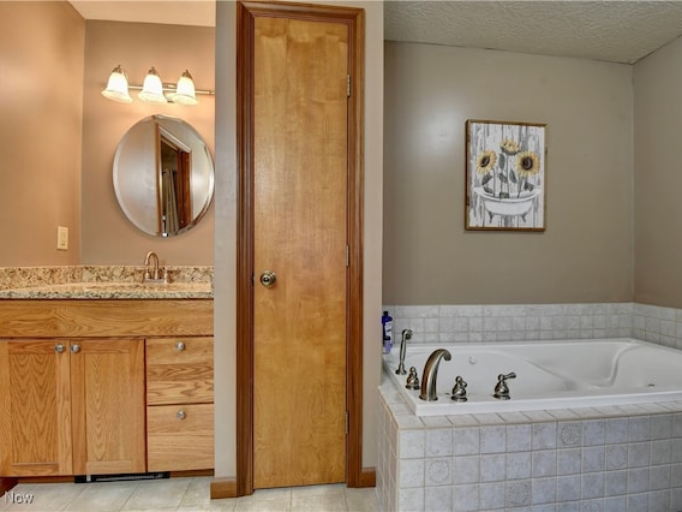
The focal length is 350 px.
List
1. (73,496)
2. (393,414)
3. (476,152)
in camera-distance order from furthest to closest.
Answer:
(476,152) > (73,496) > (393,414)

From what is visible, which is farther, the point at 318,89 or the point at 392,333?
the point at 392,333

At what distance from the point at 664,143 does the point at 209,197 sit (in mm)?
2788

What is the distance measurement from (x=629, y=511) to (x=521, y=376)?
0.70 metres

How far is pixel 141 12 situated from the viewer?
208 cm

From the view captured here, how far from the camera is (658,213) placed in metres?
2.09

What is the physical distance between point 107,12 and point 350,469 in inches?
112

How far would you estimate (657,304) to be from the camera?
6.91 ft

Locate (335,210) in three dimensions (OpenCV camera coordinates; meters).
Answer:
(-0.02, -0.21, 1.62)

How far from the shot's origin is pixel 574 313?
2.23m

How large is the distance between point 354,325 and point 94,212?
1.78 meters

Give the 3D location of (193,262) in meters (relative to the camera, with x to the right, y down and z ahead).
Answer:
(-0.93, 0.04, 2.23)

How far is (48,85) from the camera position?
1.92 meters

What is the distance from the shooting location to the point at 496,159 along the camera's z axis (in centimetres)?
215

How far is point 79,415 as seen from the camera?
1629mm

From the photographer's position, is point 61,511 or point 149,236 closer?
point 61,511

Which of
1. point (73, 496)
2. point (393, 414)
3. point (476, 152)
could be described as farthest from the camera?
point (476, 152)

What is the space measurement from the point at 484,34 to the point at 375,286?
1.63 metres

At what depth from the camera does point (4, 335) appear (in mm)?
1603

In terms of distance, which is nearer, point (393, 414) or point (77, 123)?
point (393, 414)

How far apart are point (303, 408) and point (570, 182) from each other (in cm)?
213

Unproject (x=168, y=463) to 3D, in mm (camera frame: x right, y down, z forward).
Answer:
(-806, 972, 1662)

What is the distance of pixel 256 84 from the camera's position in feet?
5.18
